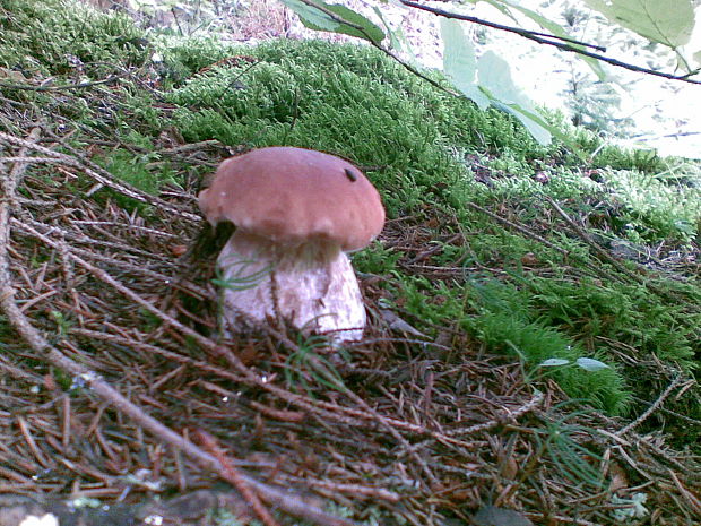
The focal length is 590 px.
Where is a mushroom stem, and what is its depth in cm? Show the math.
Location: (290, 287)
Edges: (219, 269), (363, 305)
Apparent size = √((363 − 219)² + (305 − 269)²) = 148 px
Physical size ≈ 8.8 cm
Distance = focal length × physical size / apparent size = 590 × 8.8 / 148 = 35.1 cm
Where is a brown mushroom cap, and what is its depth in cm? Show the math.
Location: (294, 198)
Edges: (201, 191), (382, 209)
Apparent size = √((382 − 201)² + (209 − 191)²) = 182 px
Physical size ≈ 9.8 cm
Distance = focal length × physical size / apparent size = 590 × 9.8 / 182 = 31.8 cm
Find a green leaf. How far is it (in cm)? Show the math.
Location: (509, 94)
Edges: (479, 57), (547, 143)
Apparent size = √((547 − 479)² + (143 − 57)²) = 110 px
Physical size ≈ 5.3 cm
Distance = focal length × physical size / apparent size = 590 × 5.3 / 110 = 28.4 cm
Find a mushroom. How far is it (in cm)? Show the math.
Location: (293, 239)
Edges: (277, 146), (309, 332)
Apparent size = √((309 − 277)² + (332 − 146)²) = 189 px
Physical size ≈ 10.7 cm
Distance = focal length × physical size / apparent size = 590 × 10.7 / 189 = 33.4 cm
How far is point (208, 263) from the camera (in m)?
0.364
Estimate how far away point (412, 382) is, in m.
0.343
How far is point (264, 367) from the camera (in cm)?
31.5
